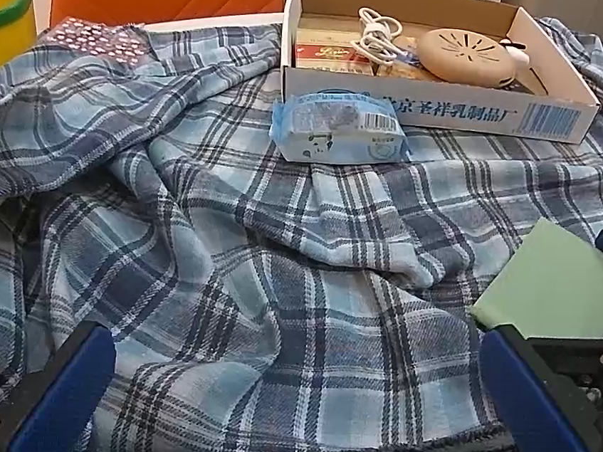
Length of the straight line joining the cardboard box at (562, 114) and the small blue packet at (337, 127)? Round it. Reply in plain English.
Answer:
distance from the cardboard box at (562, 114) to the small blue packet at (337, 127) is roughly 7 in
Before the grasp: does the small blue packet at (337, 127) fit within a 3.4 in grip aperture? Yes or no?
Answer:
Yes.
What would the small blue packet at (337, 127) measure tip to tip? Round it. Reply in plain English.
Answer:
At full length, the small blue packet at (337, 127) measures close to 3 in.
